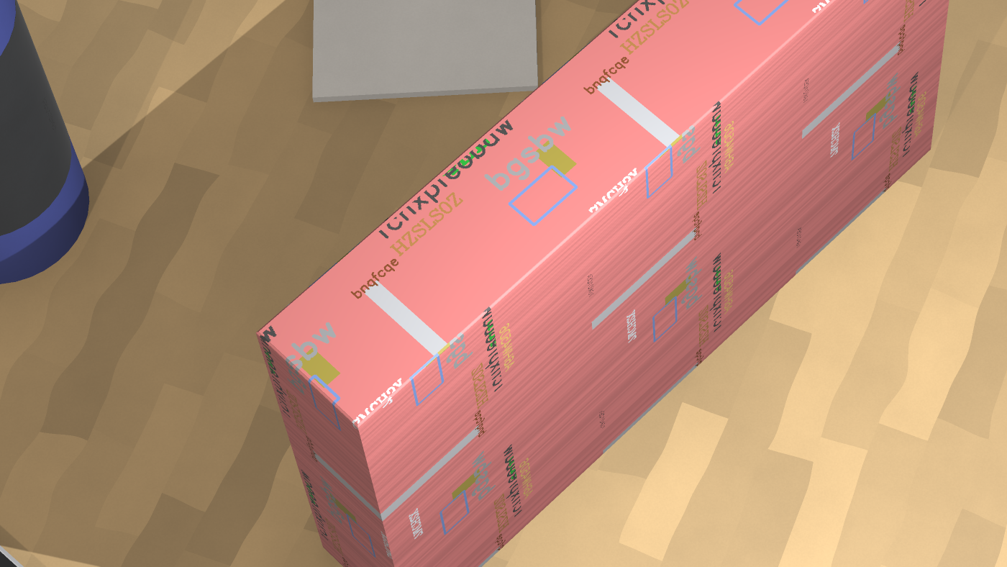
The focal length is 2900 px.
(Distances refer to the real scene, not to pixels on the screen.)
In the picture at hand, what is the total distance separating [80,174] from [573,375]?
26.6cm

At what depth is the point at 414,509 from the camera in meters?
1.081

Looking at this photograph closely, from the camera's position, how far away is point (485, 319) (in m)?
1.016

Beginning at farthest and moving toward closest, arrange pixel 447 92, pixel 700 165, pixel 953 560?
1. pixel 447 92
2. pixel 953 560
3. pixel 700 165

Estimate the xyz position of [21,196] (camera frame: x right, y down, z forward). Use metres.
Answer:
(-0.200, -0.036, 1.203)

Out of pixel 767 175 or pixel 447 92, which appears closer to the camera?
pixel 767 175

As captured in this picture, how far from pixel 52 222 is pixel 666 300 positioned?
27.6cm

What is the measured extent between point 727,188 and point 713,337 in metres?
0.114

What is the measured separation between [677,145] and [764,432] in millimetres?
196

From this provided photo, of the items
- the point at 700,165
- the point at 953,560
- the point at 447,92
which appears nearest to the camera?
the point at 700,165

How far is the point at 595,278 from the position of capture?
106.6 centimetres

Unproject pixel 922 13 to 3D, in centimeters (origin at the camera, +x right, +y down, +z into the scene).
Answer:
(16.5, -10.6, 113.8)

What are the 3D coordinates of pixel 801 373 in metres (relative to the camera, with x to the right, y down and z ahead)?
(0.124, 0.038, 1.208)

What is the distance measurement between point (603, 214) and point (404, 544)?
157 millimetres

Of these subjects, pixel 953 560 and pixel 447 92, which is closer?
pixel 953 560

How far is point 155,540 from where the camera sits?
1.192 metres

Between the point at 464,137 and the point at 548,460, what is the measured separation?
0.183 metres

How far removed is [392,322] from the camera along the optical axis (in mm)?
1012

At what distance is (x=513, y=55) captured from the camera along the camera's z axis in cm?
128.6

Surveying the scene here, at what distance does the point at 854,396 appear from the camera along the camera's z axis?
1.202 m

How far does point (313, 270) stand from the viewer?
1.247 m

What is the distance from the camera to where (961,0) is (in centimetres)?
128.9
